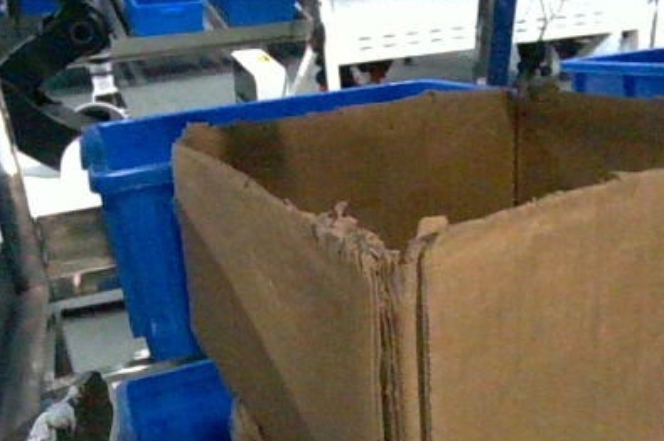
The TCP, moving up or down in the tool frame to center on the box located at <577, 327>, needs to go 9.3 cm down.
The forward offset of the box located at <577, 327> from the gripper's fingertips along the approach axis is 13.3 cm.
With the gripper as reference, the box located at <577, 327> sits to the right.
